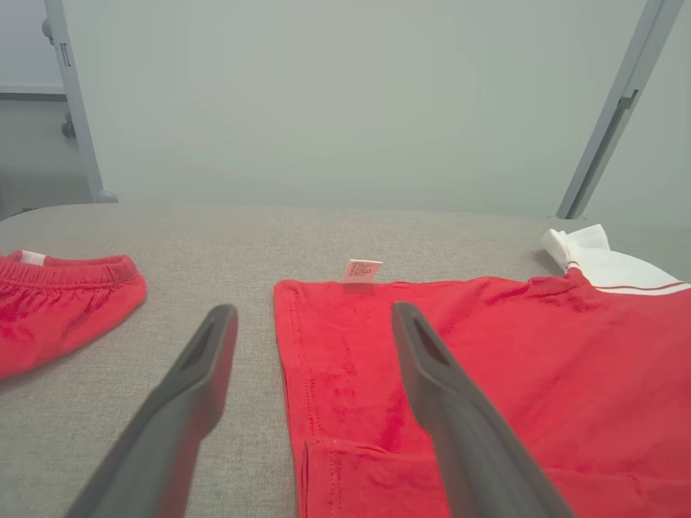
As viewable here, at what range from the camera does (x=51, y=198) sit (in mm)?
1359

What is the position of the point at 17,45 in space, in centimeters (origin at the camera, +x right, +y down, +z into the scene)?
(-197.9, -130.0, 224.1)

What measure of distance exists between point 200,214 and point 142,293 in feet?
0.555

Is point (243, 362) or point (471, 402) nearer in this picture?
point (471, 402)

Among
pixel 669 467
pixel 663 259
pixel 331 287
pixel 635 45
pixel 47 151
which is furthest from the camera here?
pixel 47 151

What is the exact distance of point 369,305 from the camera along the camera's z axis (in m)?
0.305

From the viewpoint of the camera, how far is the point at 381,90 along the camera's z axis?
2.370 ft

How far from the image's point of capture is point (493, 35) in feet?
2.271

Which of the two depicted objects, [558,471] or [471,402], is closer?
[471,402]

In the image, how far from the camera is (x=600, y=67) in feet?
2.416

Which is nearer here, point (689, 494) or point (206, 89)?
point (689, 494)

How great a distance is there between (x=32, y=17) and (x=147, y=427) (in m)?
3.120

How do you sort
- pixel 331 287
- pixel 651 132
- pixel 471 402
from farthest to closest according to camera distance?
pixel 651 132 → pixel 331 287 → pixel 471 402

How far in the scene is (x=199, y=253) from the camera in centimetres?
36.1

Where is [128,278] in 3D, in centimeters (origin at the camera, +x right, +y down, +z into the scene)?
(-16.5, 1.4, 28.8)

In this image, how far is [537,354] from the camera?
0.920 feet

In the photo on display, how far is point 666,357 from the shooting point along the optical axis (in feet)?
0.955

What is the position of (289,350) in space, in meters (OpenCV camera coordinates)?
(-0.038, 0.062, 0.259)

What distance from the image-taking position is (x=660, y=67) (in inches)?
29.33

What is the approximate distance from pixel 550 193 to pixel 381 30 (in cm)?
48.9

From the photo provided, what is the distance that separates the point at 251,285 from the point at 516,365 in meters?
0.209

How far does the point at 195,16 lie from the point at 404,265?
1.827 feet

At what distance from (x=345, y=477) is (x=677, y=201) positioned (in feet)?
3.476
